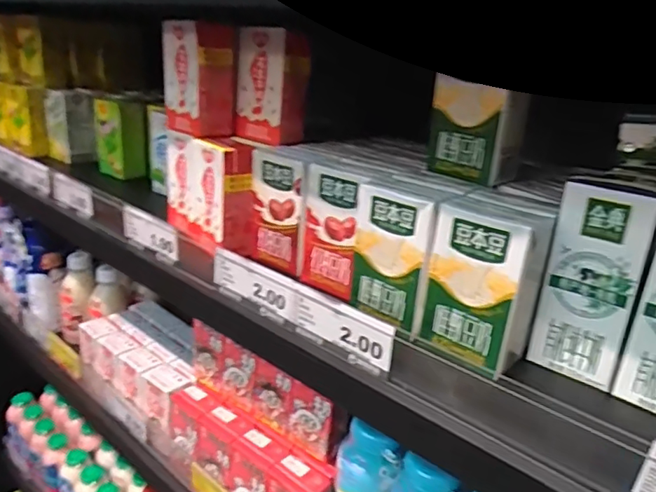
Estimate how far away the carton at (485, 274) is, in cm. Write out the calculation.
Edge pixels: (508, 197), (470, 370)
Physical size ≈ 12.1 cm
Size in pixels = √((508 - 470)² + (370 - 197)²) = 177 px
Focal length ≈ 530 px
Depth = focal length × physical size / size in pixels = 530 × 12.1 / 177 = 36.2 cm
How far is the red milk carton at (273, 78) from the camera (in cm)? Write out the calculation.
Edge pixels: (277, 27), (271, 145)
Physical size ≈ 11.7 cm
Size in pixels = √((277 - 271)² + (145 - 27)²) = 118 px
Depth = focal length × physical size / size in pixels = 530 × 11.7 / 118 = 52.6 cm
